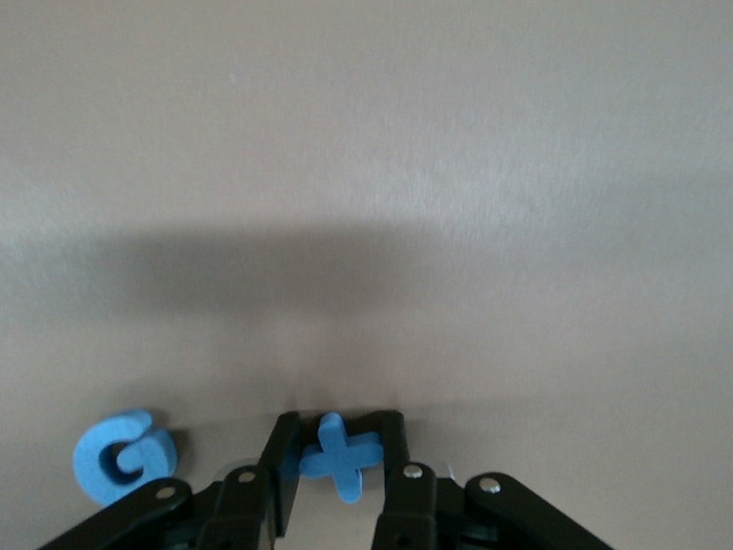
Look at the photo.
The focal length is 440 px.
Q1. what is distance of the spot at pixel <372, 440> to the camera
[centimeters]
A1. 14.8 cm, roughly.

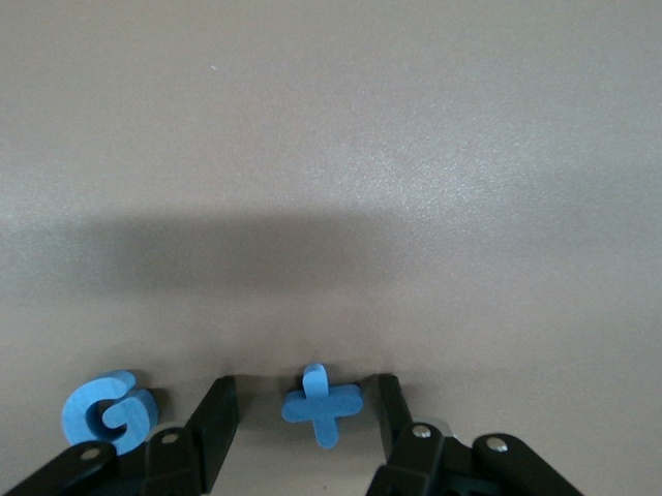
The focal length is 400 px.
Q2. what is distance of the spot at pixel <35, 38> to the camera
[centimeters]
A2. 14.2 cm, roughly.

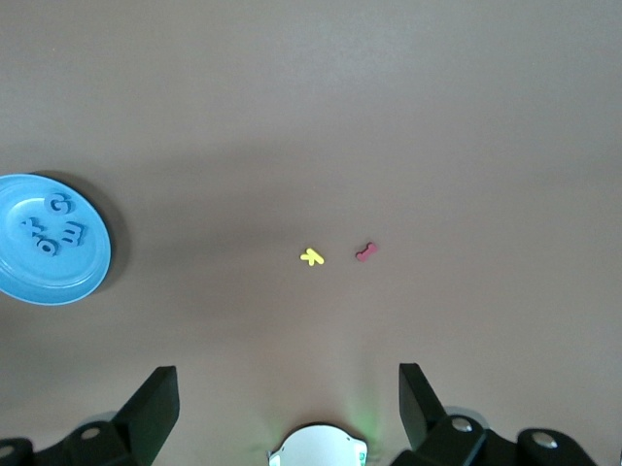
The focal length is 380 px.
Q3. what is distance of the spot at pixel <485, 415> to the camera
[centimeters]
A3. 72.7 cm, roughly.

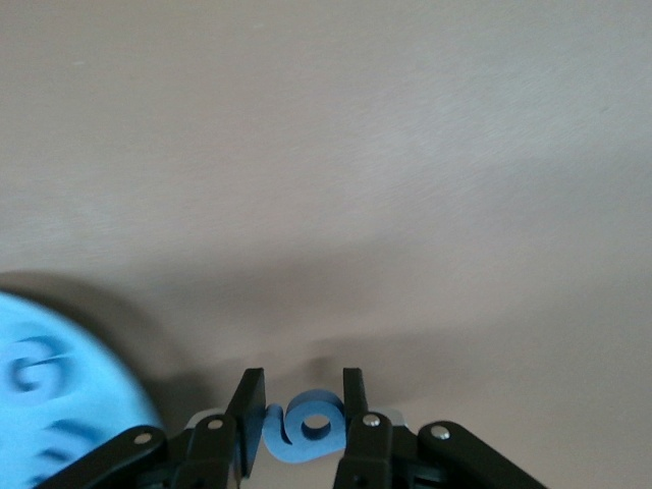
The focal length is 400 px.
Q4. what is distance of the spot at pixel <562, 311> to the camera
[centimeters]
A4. 18.4 cm, roughly.

